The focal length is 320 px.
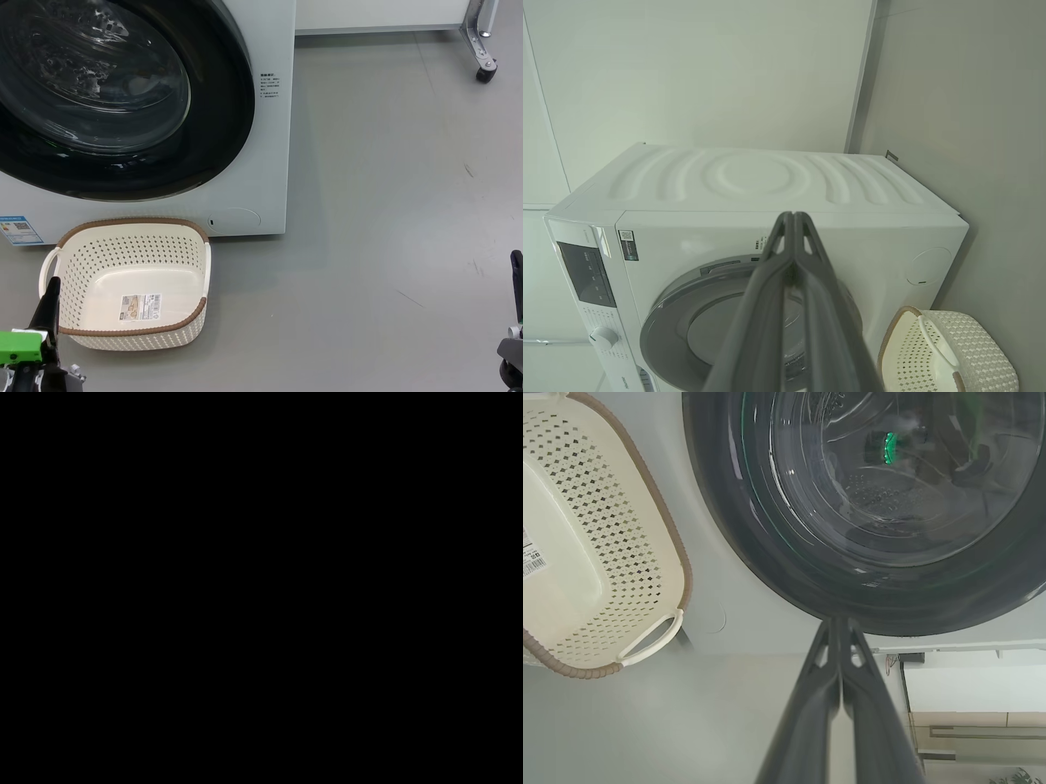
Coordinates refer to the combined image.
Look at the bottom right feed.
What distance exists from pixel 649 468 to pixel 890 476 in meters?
0.314

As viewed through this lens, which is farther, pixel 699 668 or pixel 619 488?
pixel 699 668

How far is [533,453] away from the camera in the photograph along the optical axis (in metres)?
0.398

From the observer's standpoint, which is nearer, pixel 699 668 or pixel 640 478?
pixel 640 478

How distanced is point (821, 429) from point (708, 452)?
0.145m

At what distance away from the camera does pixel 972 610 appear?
0.370 meters

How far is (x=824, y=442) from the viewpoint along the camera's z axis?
411 millimetres

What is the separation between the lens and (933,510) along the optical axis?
38.9cm

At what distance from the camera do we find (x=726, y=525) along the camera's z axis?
0.412 m

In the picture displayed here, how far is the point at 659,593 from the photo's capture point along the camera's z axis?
1.583 ft

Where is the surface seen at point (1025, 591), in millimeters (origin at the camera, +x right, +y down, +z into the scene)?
(285, 4, 335)

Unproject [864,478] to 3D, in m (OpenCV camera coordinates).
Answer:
(0.108, -0.147, 0.418)

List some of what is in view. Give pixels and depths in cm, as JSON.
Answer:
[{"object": "basket", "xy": [613, 504], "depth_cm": 44.4}, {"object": "door", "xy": [910, 472], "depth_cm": 39.5}]

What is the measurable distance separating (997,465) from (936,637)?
0.247 m

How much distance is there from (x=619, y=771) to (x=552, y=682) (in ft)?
0.588

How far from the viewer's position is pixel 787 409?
390 millimetres

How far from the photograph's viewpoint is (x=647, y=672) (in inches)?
24.00

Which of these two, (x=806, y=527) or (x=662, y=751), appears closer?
(x=806, y=527)
